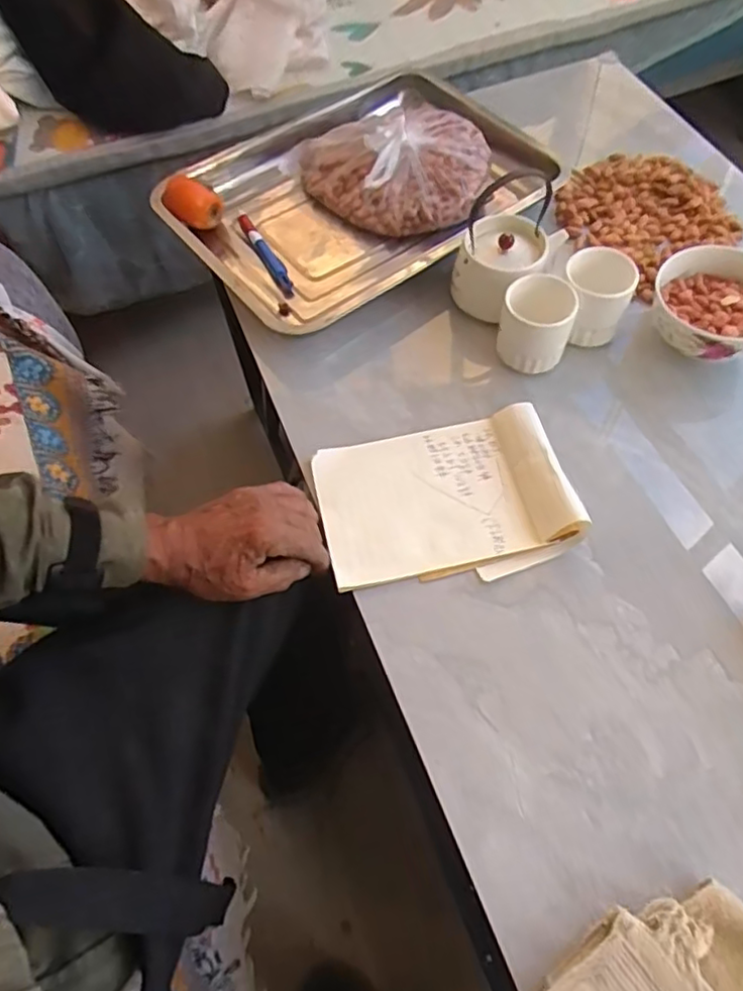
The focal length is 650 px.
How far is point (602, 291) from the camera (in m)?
0.57
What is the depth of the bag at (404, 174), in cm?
70.0
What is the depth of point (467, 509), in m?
0.52
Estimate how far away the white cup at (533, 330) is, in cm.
58.1
